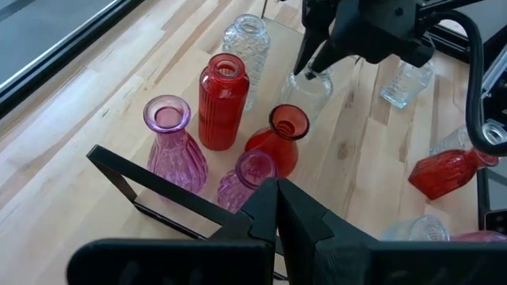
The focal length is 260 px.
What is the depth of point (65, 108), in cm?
37.9
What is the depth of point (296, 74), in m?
0.30
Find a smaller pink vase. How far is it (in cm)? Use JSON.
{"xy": [242, 180], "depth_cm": 21.4}
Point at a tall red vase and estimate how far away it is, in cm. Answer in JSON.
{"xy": [224, 83], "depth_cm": 24.0}
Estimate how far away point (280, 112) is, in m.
0.27
